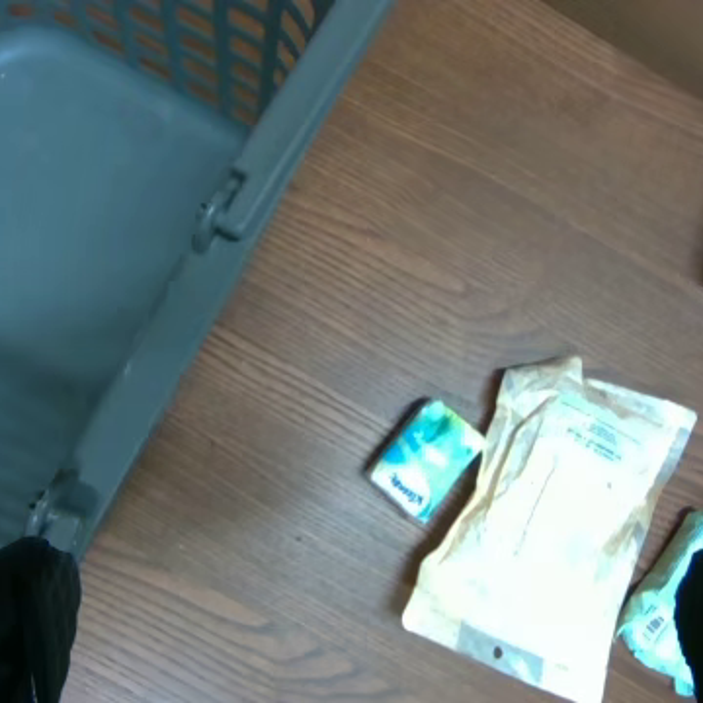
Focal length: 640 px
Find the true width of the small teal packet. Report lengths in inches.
That'd be about 2.0 inches.

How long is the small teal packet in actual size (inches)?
About 2.9 inches.

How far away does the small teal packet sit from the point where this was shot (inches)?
Depth: 17.3 inches.

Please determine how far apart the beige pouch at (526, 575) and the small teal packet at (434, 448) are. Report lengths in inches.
About 4.2 inches apart.

